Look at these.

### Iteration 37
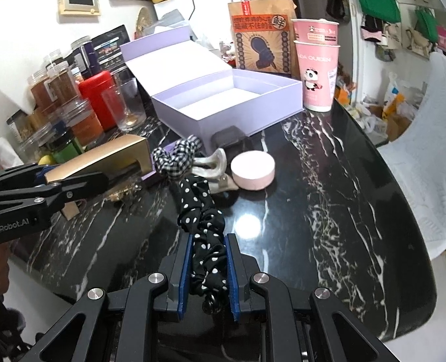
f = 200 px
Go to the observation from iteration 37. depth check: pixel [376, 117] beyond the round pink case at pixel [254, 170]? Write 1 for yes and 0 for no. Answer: 1

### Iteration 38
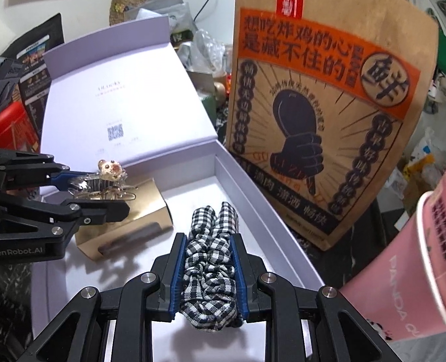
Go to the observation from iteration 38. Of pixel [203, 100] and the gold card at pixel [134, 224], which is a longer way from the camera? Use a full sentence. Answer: Of the two, pixel [203, 100] and the gold card at pixel [134, 224], the farther is pixel [203, 100].
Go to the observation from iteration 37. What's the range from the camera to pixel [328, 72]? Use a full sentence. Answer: The scene depth at pixel [328, 72] is 28.1 cm.

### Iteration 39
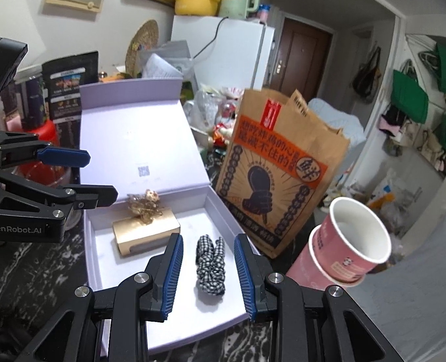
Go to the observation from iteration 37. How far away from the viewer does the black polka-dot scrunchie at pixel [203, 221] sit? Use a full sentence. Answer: Along the camera's viewing axis, the black polka-dot scrunchie at pixel [203, 221] is 12.0 cm out.
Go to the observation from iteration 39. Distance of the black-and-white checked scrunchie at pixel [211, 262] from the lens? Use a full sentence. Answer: The scene depth at the black-and-white checked scrunchie at pixel [211, 262] is 24.9 cm.
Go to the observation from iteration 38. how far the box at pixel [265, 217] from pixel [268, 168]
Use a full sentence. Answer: In the real scene, the box at pixel [265, 217] and pixel [268, 168] are separated by 5.0 cm, point to point.
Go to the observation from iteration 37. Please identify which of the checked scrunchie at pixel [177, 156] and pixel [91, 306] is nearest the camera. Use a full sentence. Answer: Comparing the checked scrunchie at pixel [177, 156] with pixel [91, 306], the nearer to the camera is pixel [91, 306].
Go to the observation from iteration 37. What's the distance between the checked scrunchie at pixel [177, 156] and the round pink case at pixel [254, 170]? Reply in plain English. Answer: Straight-line distance, the checked scrunchie at pixel [177, 156] to the round pink case at pixel [254, 170]: 8.3 cm.
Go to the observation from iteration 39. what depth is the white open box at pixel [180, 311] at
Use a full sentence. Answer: The white open box at pixel [180, 311] lies at roughly 22.4 cm from the camera.
